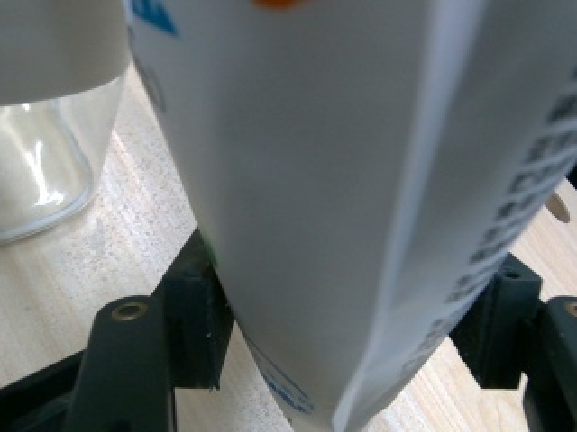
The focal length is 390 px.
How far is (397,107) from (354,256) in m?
0.02

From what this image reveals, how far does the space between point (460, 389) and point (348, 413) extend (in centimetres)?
14.1

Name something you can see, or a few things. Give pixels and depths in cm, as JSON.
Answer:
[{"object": "bench", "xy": [26, 270], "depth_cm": 12.8}, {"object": "white-and-blue carton", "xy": [350, 180], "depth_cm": 4.4}]

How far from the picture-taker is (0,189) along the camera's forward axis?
135 millimetres

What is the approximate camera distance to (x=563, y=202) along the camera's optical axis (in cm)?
39.0

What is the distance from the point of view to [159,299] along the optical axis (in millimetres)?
72

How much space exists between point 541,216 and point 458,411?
0.778 feet

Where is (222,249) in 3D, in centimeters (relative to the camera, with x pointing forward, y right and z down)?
(6.2, -1.0, 0.5)

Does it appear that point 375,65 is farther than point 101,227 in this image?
No

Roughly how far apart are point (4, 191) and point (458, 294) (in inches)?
5.73

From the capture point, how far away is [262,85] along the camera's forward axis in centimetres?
4.0

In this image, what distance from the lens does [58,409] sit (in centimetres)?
6.1

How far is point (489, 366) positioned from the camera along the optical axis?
7.5 centimetres

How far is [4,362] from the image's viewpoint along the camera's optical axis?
0.373ft

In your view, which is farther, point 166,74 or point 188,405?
point 188,405

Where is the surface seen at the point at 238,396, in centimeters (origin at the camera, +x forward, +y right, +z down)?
(14.1, -1.8, 6.5)

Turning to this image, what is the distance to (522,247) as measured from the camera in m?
0.30

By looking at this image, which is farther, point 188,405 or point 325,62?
point 188,405
